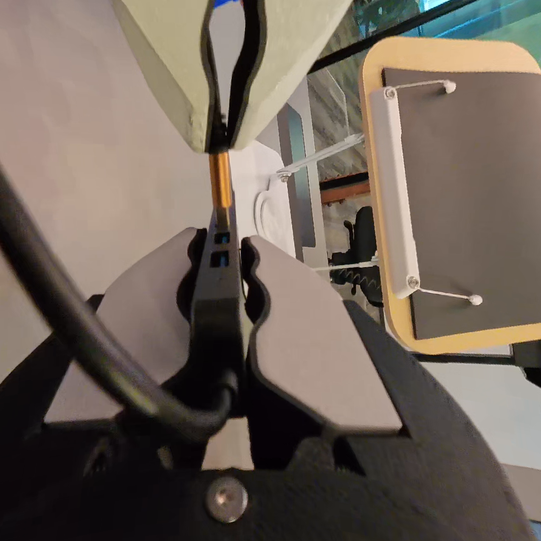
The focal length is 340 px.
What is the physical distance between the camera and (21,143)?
7.47 inches

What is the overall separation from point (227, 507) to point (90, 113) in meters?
0.273

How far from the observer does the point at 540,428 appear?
160.29 inches

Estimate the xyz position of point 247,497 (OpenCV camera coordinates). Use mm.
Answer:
(-4, 33, 50)

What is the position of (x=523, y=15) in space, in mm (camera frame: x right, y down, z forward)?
(2978, -3082, 4538)

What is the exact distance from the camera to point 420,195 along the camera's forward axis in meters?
0.383

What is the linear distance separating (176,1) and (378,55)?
1.229 feet

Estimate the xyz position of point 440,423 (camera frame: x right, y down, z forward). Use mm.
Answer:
(31, 28, 70)

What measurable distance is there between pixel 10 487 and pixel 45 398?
16mm

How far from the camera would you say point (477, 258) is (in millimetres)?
404

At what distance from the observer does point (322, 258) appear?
69.3 centimetres

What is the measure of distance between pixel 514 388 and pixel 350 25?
499.5 cm

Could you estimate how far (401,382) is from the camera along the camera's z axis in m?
0.076

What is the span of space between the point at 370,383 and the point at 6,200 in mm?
72

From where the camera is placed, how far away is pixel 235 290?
0.078m

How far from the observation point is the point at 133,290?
0.090 metres

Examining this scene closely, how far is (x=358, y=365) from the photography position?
7.8 cm
